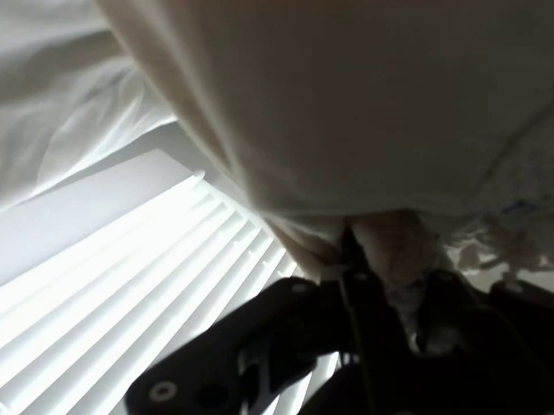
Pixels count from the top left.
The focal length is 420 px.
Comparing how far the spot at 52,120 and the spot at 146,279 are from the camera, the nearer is the spot at 52,120.
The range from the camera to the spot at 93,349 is 59.4 centimeters.
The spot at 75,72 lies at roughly 40.7 centimeters from the camera.
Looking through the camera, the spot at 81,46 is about 40.5 centimeters away.
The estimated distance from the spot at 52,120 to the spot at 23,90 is 3.7 centimeters.
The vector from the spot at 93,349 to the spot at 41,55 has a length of 39.6 centimeters.
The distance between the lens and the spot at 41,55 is 37.6 centimeters.
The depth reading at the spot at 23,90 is 37.3 centimeters.
